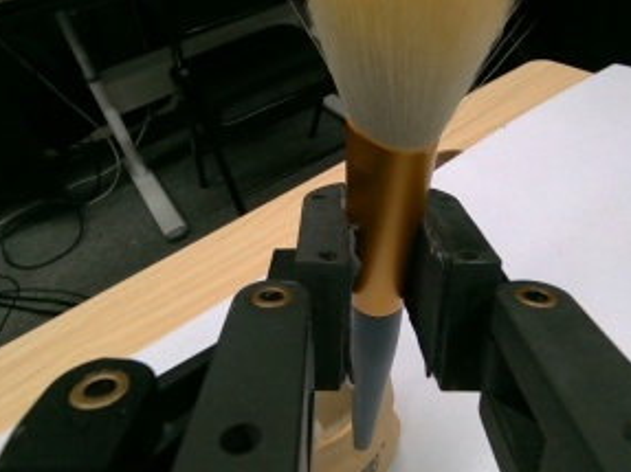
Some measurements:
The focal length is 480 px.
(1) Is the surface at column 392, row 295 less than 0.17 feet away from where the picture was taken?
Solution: No
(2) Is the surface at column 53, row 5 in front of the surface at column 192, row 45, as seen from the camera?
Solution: Yes
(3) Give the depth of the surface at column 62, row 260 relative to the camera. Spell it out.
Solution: Five feet
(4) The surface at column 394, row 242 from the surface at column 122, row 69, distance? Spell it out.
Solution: Five feet
